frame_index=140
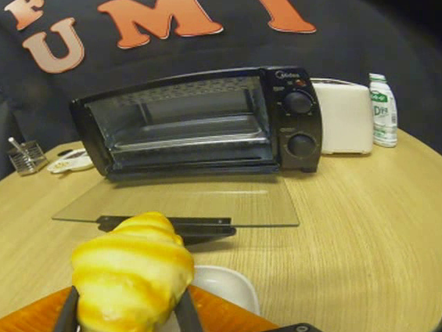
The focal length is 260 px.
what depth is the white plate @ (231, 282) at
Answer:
20.5 cm.
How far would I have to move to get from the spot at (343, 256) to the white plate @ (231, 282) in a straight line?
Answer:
12.2 cm.
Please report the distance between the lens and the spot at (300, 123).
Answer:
33.0 cm.
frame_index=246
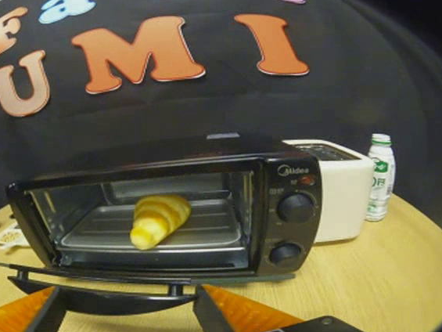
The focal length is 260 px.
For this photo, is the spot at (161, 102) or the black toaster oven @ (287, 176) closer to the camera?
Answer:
The black toaster oven @ (287, 176).
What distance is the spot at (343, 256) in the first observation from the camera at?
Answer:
22.7 cm.
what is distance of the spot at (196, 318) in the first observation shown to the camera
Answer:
9.5 cm.
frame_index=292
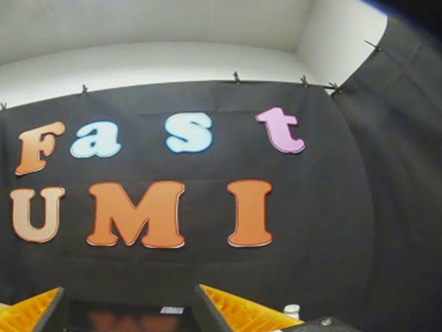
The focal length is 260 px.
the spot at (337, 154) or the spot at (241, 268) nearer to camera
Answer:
The spot at (241, 268).
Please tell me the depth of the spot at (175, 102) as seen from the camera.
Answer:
109.8 cm.
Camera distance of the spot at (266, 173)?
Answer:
102.0 cm.
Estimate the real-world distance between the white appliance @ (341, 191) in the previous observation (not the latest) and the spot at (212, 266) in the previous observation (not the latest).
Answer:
22.2 cm.
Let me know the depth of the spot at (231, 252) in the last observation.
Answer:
90.6 cm.
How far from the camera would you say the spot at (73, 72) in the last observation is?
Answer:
157.8 cm.
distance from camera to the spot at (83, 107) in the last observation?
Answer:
106.1 cm.
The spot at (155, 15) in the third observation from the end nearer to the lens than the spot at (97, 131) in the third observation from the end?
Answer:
No.
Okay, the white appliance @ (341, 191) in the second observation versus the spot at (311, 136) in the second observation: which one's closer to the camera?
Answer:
The white appliance @ (341, 191) in the second observation.
